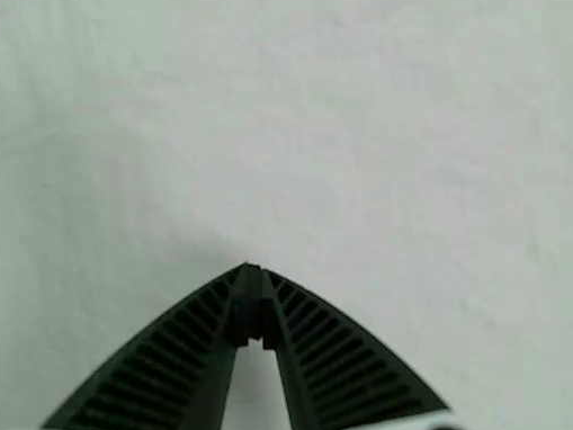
Comparing the spot at (500, 11) and the spot at (193, 342), the smaller distance from the camera belongs to the spot at (193, 342).
The spot at (61, 340) and the spot at (490, 214) differ in depth, and the closer of them is the spot at (490, 214).
The distance from the camera to the spot at (370, 319) is 14.1 centimeters.
Looking through the camera, the spot at (73, 158) is about 17.3 centimeters away.
The estimated depth of the spot at (497, 6) from the camera is 14.0 centimeters.
